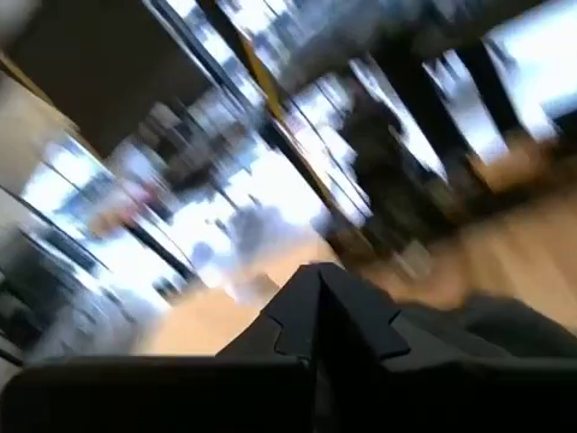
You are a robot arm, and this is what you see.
Prompt: the depth at the point at [507, 17]?
a) 1.177 m
b) 0.490 m
c) 0.316 m
d) 0.760 m
Response: d) 0.760 m

Prompt: I'd like the distance from the camera to the point at [53, 85].
a) 2.852 m
b) 1.656 m
Response: a) 2.852 m

Prompt: Let me know the depth of the point at [260, 280].
a) 1.338 m
b) 2.108 m
c) 0.539 m
d) 0.849 m
Response: c) 0.539 m

Prompt: For this image, determine the depth of the point at [81, 111].
a) 5.915 m
b) 8.393 m
c) 2.938 m
d) 4.169 m
Response: c) 2.938 m

Prompt: Distance of the point at [333, 60] from the lens?
a) 1.638 m
b) 0.880 m
Response: b) 0.880 m

Prompt: Say whether the point at [242, 42] is located less than 0.7 m from the camera that shot this.
a) No
b) Yes
Response: a) No

Prompt: How much distance separates the camera from the point at [290, 362]?
a) 0.011 m
b) 0.020 m
c) 0.035 m
d) 0.064 m
Response: c) 0.035 m

